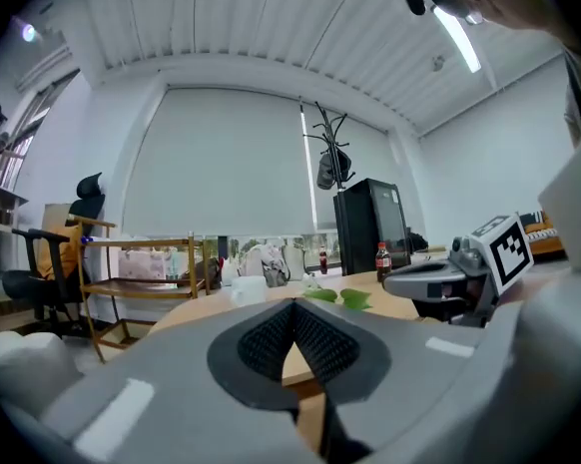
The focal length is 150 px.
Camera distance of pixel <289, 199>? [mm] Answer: Around 1430 mm.
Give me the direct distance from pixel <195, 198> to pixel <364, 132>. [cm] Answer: Somewhere around 258.9 cm.
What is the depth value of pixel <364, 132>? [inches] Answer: It's 79.7 in away.
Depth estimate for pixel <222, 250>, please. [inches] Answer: Somewhere near 47.1 in.
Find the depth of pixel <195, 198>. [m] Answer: 1.161 m.
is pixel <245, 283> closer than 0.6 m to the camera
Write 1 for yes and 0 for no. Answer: 1
